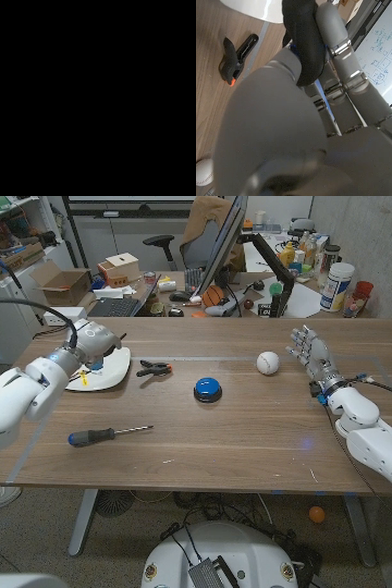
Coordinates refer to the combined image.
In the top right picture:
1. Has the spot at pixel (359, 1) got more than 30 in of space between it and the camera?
yes
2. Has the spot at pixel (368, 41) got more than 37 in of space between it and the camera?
yes
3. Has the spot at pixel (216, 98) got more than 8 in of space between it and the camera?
yes
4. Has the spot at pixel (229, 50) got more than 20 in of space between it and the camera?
no
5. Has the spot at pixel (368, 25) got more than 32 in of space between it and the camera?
yes
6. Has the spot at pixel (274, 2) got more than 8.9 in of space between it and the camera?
yes
